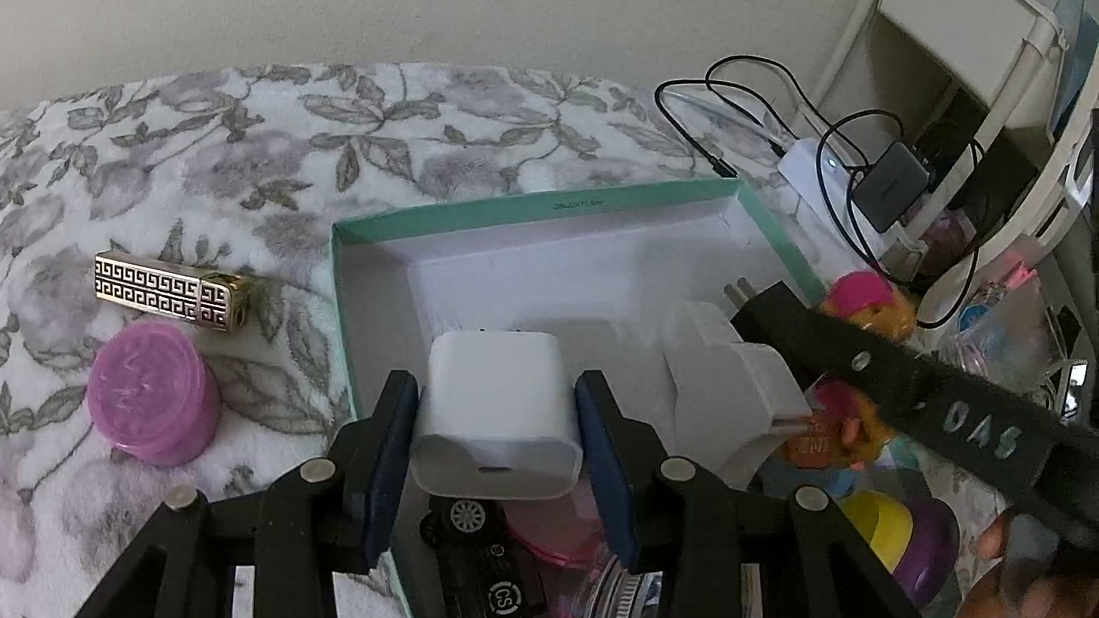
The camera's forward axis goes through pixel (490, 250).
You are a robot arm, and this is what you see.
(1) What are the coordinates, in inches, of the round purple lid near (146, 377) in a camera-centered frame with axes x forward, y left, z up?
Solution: (4.9, 4.7, -1.5)
